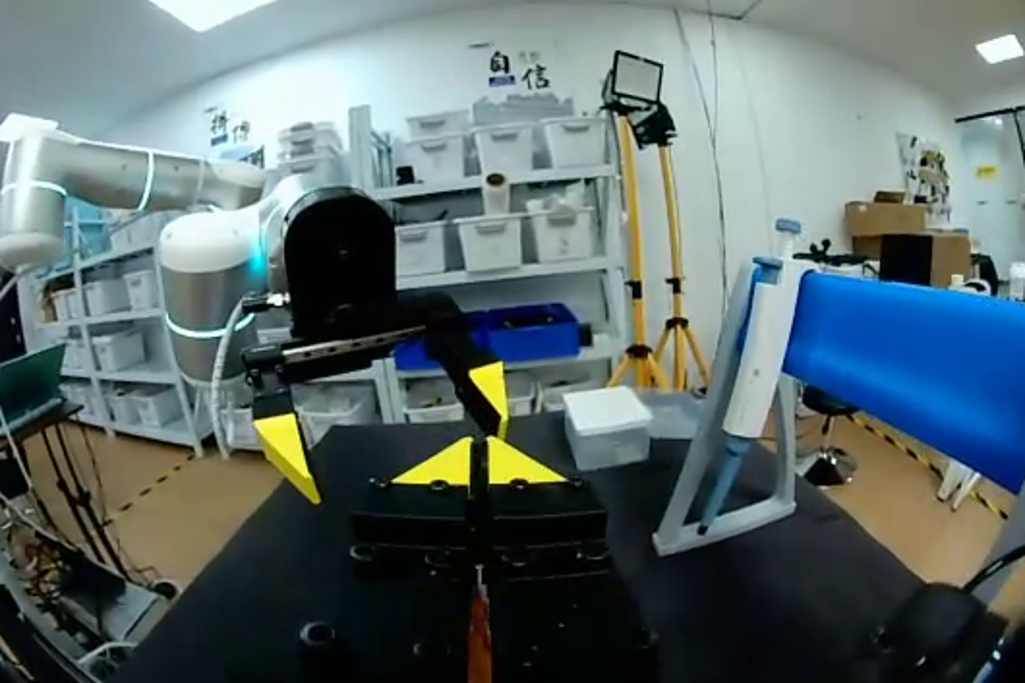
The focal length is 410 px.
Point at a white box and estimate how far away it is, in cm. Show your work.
Position in the image: (488, 237)
Opposite edges: (460, 245), (520, 240)
Apparent span = √((520 − 460)² + (245 − 240)²) = 60 px
Physical span ≈ 25.6 cm
Depth = focal length × physical span ÷ apparent span = 410 × 25.6 ÷ 60 = 174.9 cm
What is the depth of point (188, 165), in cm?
52.0
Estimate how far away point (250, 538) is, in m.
0.365
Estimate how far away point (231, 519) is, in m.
1.397
